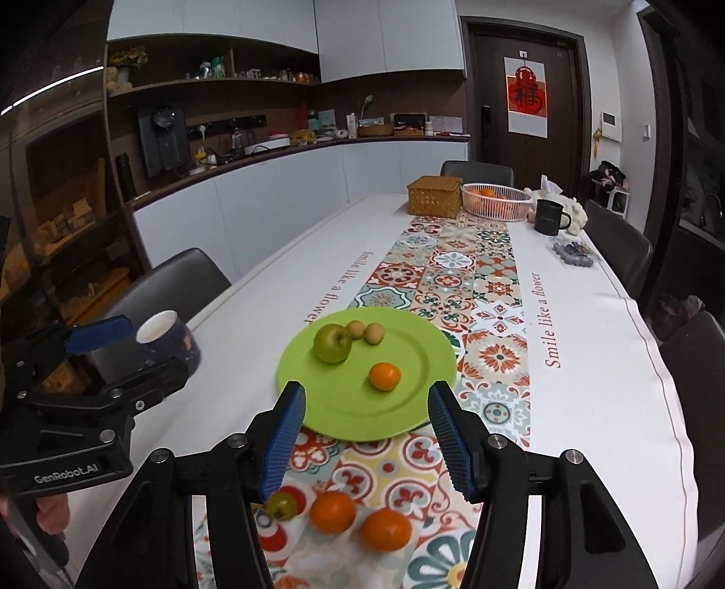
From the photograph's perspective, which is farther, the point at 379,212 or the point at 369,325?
the point at 379,212

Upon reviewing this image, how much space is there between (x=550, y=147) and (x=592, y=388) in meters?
2.24

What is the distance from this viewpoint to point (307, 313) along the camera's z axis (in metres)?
0.47

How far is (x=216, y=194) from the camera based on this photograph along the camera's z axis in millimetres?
970

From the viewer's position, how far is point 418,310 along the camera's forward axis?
44.6cm

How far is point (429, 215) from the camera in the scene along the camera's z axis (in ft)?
2.75

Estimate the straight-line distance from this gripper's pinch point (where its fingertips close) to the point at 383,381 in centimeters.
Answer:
18.3

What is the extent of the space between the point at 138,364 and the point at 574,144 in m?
2.74

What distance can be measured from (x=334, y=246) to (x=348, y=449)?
1.759 ft

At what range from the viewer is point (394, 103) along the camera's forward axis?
1694mm

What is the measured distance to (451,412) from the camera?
0.307 ft

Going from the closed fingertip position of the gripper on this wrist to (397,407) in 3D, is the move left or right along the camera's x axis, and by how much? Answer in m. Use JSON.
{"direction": "right", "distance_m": 0.032}

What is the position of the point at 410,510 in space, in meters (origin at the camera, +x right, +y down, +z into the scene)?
(0.039, 0.179, 0.204)

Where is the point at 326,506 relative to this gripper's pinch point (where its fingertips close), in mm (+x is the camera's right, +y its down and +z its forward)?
(-33, 119, 53)

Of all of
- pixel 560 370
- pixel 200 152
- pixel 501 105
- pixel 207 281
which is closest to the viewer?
pixel 560 370

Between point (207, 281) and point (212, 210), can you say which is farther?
point (212, 210)

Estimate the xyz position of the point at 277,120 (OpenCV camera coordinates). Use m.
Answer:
(-0.665, -1.431, 1.658)

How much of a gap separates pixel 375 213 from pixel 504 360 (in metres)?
0.71

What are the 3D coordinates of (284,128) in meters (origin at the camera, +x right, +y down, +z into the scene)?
(-0.634, -1.414, 1.756)

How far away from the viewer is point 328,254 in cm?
65.8

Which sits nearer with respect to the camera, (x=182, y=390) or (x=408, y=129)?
(x=182, y=390)

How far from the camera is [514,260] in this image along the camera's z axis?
566mm

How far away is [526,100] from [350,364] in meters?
2.38

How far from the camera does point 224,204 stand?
40.19 inches

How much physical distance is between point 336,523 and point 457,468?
0.530 ft

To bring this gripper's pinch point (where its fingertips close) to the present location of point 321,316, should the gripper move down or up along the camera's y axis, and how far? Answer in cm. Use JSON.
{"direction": "up", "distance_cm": 2.8}

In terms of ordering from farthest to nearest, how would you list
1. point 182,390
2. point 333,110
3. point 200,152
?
point 333,110 > point 200,152 > point 182,390
